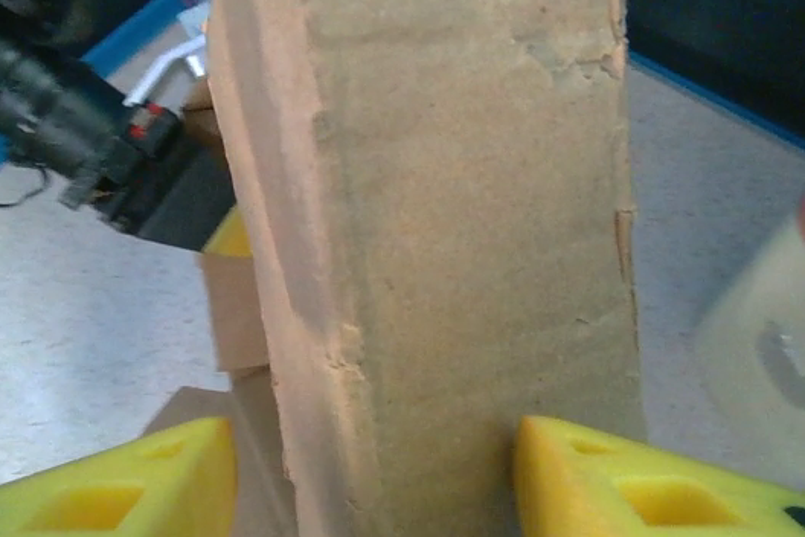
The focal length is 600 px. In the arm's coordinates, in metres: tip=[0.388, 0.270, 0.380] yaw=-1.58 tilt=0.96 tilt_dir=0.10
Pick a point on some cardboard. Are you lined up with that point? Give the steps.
Cardboard: pixel (418, 55)
Going straight down, the gripper lands at: (374, 447)
Error right in the picture ≈ 0.013 m
Error up in the picture ≈ 0.046 m
Picture right, in the arm's axes = (cos(yaw), sin(yaw)) = (cos(-1.58), sin(-1.58)) = (-0.009, -1.000)
Picture up, in the arm's axes = (-sin(yaw), cos(yaw)) = (1.000, -0.009)
Move = error right * picture right + error up * picture up = 0.013 * (-0.009, -1.000) + 0.046 * (1.000, -0.009) = (0.046, -0.013) m
New position = tip + move = (0.388, 0.270) + (0.046, -0.013) = (0.434, 0.257) m
Distance to move = sqrt(0.046^2 + (-0.013)^2) = 0.048 m
Lined up (within 0.02 m)? 0.048 >= 0.02, so no
